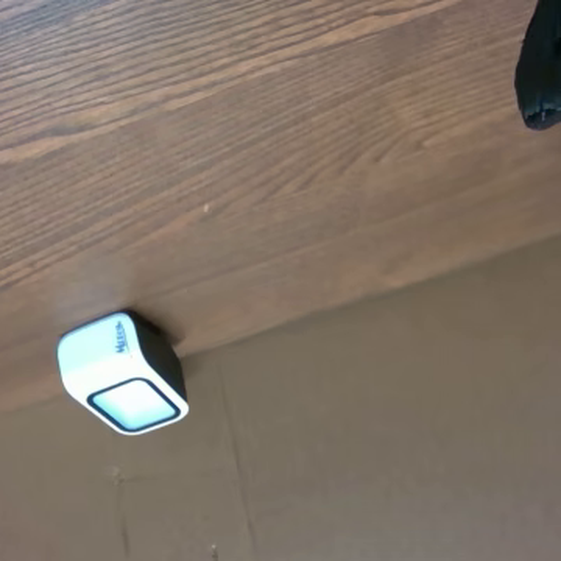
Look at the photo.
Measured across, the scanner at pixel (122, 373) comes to 11.1 centimeters.
